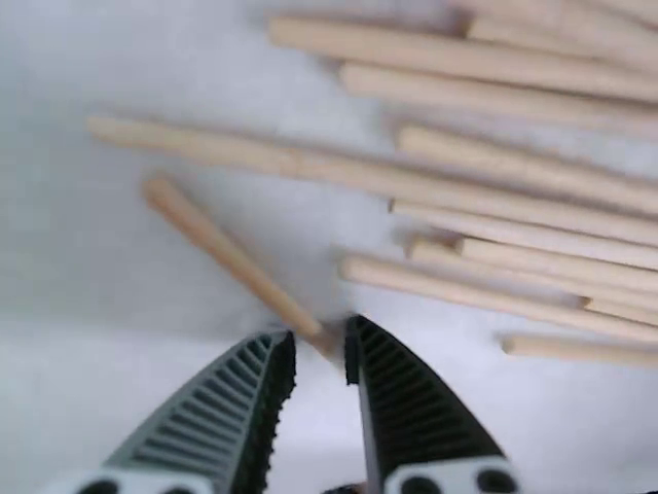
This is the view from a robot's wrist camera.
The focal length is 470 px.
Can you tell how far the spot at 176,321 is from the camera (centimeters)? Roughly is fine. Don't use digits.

Fourteen centimetres

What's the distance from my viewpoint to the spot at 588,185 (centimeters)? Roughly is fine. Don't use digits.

Eleven centimetres

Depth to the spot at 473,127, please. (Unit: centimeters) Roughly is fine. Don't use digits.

Eleven centimetres

